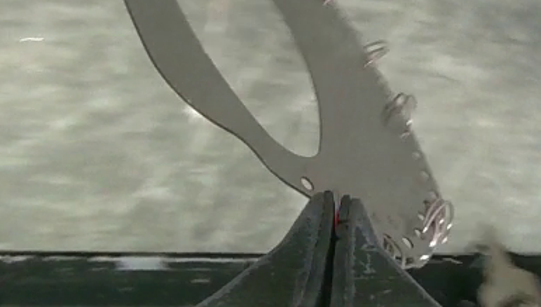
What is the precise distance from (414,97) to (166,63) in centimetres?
18.8

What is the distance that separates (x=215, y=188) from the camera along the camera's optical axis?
0.450 meters

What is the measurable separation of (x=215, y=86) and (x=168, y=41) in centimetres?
4.3

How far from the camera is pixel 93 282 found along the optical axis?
45.5 centimetres

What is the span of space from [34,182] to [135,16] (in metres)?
0.126

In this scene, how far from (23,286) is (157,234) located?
0.092 m

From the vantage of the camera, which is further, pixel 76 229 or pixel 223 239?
pixel 223 239

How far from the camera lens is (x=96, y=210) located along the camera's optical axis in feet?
1.424

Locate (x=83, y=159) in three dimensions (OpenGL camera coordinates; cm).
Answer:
(-11.9, -0.3, -41.5)

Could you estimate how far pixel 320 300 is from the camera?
3.37 inches

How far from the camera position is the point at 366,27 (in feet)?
1.390

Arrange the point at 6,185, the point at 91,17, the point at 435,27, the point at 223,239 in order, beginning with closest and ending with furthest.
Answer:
the point at 91,17 < the point at 6,185 < the point at 435,27 < the point at 223,239

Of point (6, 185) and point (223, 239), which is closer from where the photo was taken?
point (6, 185)

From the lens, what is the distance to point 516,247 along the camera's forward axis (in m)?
0.568

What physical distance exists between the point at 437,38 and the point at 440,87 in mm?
41

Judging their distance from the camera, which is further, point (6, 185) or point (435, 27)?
point (435, 27)

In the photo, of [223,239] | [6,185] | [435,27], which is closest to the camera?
[6,185]

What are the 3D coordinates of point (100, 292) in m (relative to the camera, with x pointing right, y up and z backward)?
(-0.119, -0.099, -0.460)

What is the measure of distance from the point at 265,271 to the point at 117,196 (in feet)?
1.149

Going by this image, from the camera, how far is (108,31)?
0.382m

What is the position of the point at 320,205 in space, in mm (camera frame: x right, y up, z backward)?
(11, -11, -133)

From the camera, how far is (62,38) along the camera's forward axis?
378 millimetres

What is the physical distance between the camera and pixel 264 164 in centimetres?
45.1
